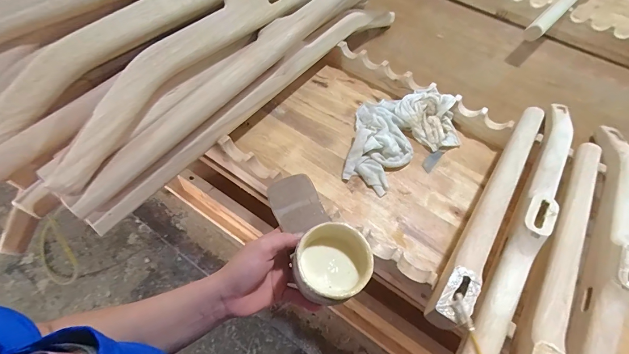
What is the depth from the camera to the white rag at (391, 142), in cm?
56.0
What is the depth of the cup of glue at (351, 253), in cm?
33.9
